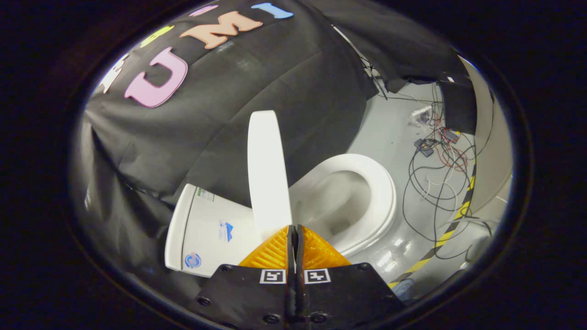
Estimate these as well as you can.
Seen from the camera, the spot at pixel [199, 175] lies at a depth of 24 in.
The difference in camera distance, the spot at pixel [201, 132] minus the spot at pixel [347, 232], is 8 in.
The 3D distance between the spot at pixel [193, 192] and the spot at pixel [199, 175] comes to 10 in.
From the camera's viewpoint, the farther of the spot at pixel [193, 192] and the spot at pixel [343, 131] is the spot at pixel [343, 131].
